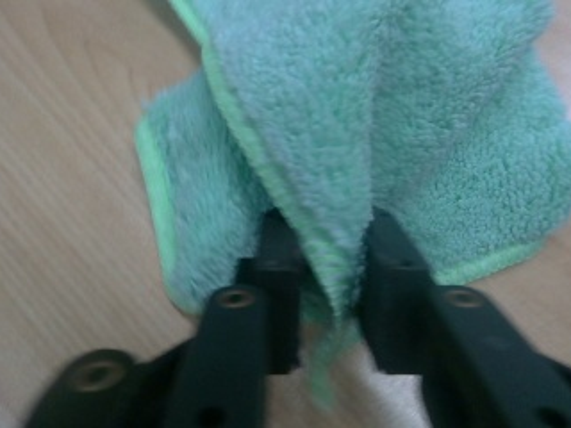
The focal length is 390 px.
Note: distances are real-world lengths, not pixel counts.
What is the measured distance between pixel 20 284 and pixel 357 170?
104mm

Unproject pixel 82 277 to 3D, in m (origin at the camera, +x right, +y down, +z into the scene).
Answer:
(-0.061, 0.019, 0.117)

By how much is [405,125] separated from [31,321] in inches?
4.72

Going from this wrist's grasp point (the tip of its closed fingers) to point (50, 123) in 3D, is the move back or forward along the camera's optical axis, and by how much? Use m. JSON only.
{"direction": "forward", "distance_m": 0.029}

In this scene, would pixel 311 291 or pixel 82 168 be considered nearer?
pixel 311 291

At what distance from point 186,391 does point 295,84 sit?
2.98 inches

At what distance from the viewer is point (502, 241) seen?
0.326ft

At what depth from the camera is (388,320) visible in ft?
0.242

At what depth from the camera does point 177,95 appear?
0.128m

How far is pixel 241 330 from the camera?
6.1cm

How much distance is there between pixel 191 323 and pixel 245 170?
0.142ft

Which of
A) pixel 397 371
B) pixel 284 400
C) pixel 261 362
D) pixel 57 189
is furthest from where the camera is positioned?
pixel 57 189

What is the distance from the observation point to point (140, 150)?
120mm

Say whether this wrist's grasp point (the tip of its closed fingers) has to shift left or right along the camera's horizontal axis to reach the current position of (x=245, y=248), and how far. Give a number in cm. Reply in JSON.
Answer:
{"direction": "left", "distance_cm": 2.0}

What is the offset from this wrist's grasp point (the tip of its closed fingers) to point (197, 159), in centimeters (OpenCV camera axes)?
(-3.6, -2.2, 0.1)

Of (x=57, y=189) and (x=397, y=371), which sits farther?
(x=57, y=189)

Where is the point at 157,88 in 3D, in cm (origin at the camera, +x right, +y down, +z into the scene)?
(-4.9, -4.8, 14.9)

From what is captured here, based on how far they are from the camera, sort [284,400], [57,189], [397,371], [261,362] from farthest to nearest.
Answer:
[57,189]
[284,400]
[397,371]
[261,362]

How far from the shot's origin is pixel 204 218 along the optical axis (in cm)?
10.2

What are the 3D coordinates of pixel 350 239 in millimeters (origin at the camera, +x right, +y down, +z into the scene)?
(15, 6, 89)

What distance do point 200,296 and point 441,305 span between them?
0.055 meters

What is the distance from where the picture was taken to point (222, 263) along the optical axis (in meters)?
0.097

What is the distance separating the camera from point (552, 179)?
0.103 m

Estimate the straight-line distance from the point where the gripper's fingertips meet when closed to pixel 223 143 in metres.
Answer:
0.039

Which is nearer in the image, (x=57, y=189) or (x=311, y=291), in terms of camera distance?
(x=311, y=291)

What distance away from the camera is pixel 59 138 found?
0.139 metres

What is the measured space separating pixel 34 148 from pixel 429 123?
131 millimetres
